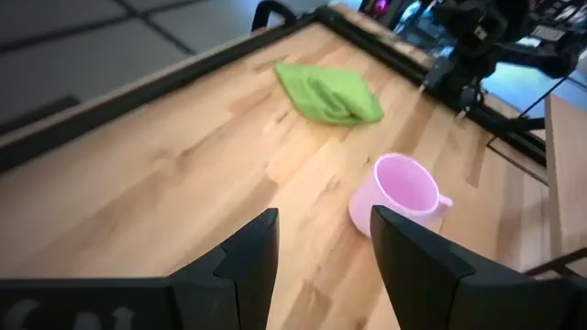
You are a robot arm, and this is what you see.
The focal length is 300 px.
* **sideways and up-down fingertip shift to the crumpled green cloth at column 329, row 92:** Right 4 cm, up 1 cm.
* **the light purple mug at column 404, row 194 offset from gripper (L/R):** Right 13 cm.
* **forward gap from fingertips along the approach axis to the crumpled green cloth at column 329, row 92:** 41 cm.
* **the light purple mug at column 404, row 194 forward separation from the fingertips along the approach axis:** 26 cm.
